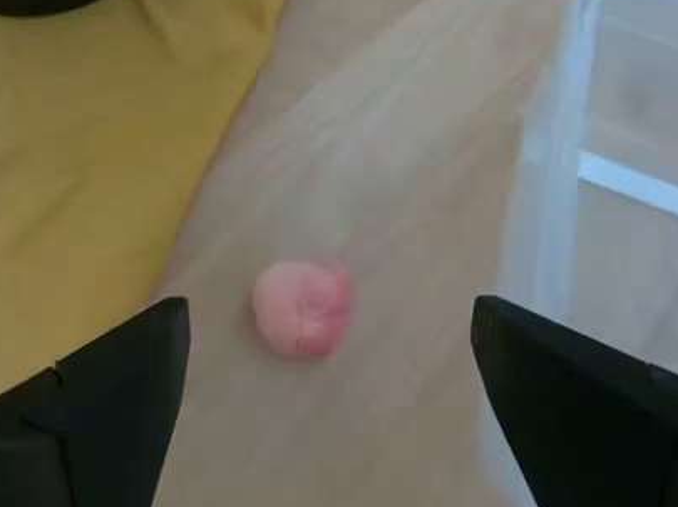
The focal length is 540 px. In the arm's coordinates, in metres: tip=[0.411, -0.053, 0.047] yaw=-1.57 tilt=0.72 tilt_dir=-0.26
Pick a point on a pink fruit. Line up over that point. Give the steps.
Pink fruit: pixel (303, 308)
Going straight down, the gripper lands at: (288, 354)
Error right in the picture ≈ 0.003 m
Error up in the picture ≈ 0.012 m
Picture right, in the arm's axes = (cos(yaw), sin(yaw)) = (cos(-1.57), sin(-1.57)) = (0.001, -1.000)
Picture up, in the arm's axes = (-sin(yaw), cos(yaw)) = (1.000, 0.001)
Move = error right × picture right + error up × picture up = 0.003 × (0.001, -1.000) + 0.012 × (1.000, 0.001) = (0.012, -0.003) m
Target = tip + move = (0.411, -0.053) + (0.012, -0.003) = (0.423, -0.056) m
Length of the move = √(0.012² + (-0.003)²) = 0.012 m
Lined up before moving (within 0.02 m)? 0.012 < 0.02, so yes
